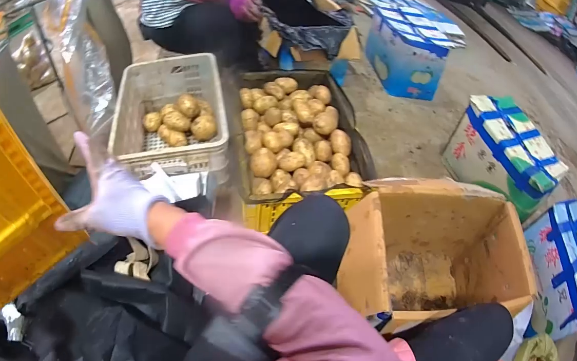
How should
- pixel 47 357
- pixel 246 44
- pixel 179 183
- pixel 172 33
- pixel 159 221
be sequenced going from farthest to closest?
pixel 246 44 > pixel 172 33 > pixel 179 183 > pixel 47 357 > pixel 159 221

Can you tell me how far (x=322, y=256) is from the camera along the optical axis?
447mm

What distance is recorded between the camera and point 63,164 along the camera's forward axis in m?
0.68

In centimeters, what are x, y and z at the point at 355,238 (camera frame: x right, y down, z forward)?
(15.5, 12.6, 69.5)

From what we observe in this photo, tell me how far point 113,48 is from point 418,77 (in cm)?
139.9

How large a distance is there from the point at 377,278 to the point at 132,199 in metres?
0.48

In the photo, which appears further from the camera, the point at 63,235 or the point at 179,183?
the point at 179,183

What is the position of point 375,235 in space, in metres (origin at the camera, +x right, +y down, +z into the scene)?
(0.187, 0.112, 0.647)

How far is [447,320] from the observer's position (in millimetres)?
481

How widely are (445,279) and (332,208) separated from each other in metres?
0.75

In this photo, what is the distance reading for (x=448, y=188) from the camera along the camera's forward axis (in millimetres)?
748

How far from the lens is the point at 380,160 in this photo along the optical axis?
1267mm

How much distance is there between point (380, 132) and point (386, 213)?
26.18 inches

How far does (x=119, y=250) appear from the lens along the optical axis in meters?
0.62

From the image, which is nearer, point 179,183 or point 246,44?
point 179,183

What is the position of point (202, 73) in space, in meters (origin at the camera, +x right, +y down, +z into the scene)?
(-0.330, -0.436, 1.182)

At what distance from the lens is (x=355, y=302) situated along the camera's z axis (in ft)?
1.97

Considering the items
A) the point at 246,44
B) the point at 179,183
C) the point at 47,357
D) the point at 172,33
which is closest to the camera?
the point at 47,357

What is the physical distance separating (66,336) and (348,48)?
1.36 metres

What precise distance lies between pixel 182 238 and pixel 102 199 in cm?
10.6

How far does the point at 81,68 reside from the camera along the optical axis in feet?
3.01

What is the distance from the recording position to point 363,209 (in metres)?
0.71
